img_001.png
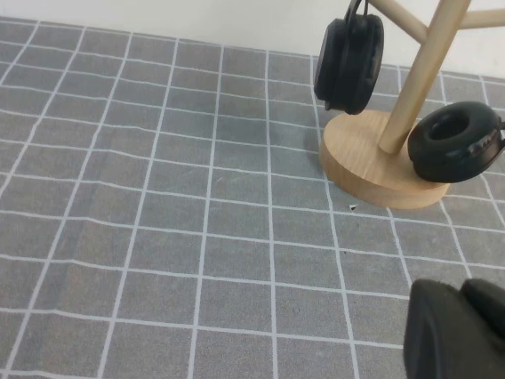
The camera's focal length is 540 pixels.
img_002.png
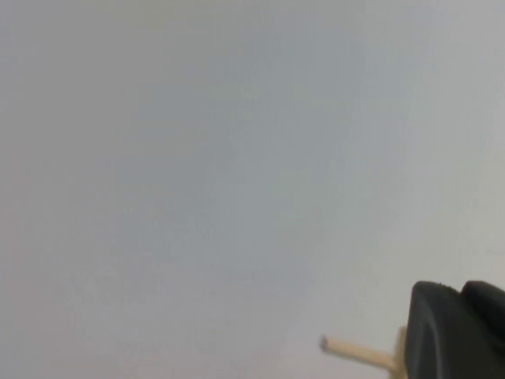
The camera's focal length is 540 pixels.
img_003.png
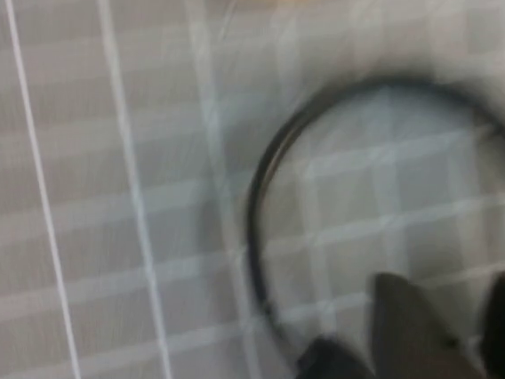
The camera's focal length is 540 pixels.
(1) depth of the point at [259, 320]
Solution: approx. 334 millimeters
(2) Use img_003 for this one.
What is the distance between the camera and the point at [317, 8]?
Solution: approx. 348 millimeters
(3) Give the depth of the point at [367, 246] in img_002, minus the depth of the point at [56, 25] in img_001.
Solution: -169 millimeters
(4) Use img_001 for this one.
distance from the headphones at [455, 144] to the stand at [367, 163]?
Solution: approx. 74 millimeters
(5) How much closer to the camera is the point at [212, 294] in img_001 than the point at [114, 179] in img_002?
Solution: 76 millimeters
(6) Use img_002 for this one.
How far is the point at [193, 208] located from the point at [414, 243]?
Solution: approx. 183 millimeters
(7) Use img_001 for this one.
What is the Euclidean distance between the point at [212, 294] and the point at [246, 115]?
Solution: approx. 230 millimeters
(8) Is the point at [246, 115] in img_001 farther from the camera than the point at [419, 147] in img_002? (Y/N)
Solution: Y
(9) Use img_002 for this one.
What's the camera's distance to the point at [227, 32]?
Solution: approx. 414 millimeters
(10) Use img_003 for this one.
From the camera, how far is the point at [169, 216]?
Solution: approx. 336 millimeters
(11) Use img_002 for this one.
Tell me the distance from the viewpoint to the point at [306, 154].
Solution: approx. 432 millimeters
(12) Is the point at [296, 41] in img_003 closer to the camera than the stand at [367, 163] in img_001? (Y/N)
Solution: Y
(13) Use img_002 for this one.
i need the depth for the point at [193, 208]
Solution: approx. 440 millimeters
